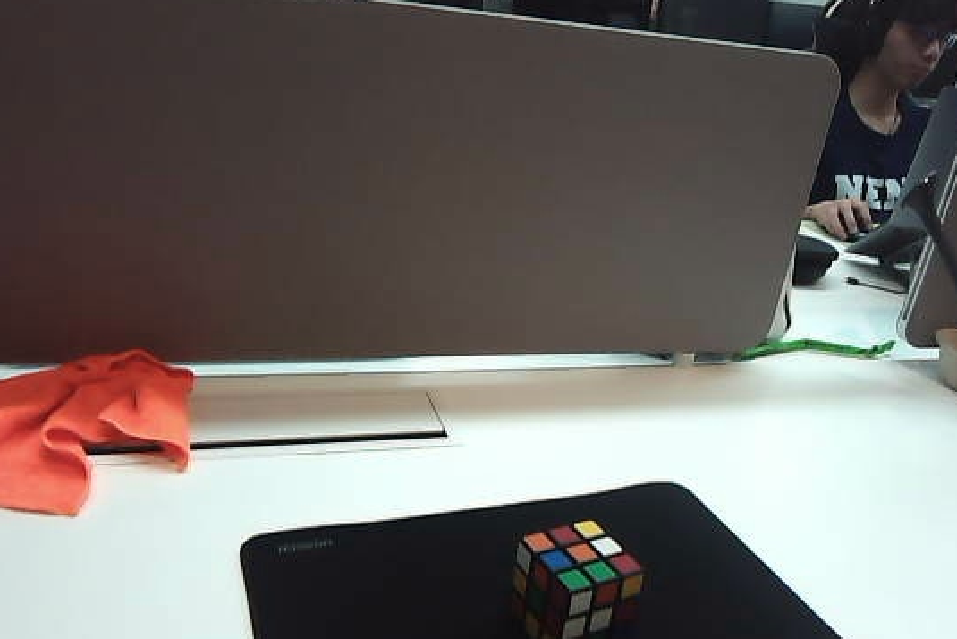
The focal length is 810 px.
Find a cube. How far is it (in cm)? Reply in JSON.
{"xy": [578, 586], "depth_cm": 46.5}
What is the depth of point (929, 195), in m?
0.914
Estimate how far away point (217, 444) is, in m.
0.671
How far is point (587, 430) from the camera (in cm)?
77.0
